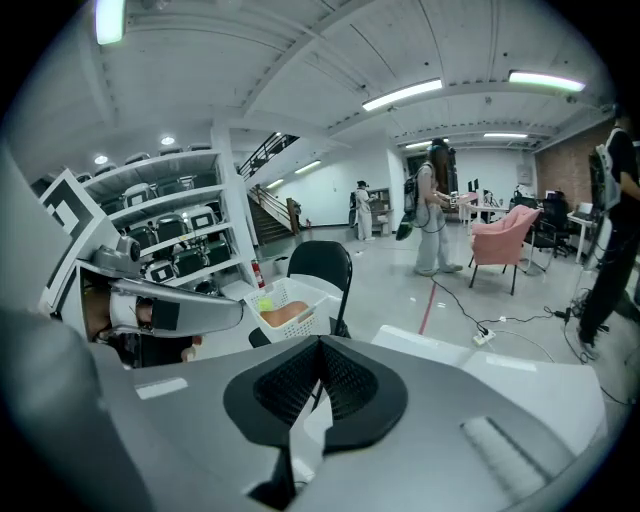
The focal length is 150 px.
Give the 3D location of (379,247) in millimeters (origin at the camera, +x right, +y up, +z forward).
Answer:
(1246, 284, 3054)

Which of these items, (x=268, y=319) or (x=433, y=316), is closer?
(x=268, y=319)

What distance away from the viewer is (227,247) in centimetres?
159.2

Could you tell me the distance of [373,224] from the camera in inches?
163.01

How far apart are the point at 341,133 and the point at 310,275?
4.110 meters

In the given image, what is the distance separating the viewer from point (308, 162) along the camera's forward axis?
4.852m

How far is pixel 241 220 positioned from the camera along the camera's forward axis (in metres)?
1.940

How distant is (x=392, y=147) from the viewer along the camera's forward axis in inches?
142.63

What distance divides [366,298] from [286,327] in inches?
49.21

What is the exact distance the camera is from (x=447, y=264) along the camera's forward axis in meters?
1.554

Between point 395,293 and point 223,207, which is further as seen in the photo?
point 223,207

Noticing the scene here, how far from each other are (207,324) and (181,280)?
68.73 inches

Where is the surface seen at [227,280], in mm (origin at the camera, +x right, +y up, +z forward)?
(-1403, -295, 2071)

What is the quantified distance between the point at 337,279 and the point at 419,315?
1000 mm

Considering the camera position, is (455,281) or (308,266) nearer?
(308,266)

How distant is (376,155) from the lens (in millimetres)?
3535

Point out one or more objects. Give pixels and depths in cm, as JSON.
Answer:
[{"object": "basket", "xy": [291, 305], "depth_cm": 70.3}]

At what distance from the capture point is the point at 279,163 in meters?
4.670
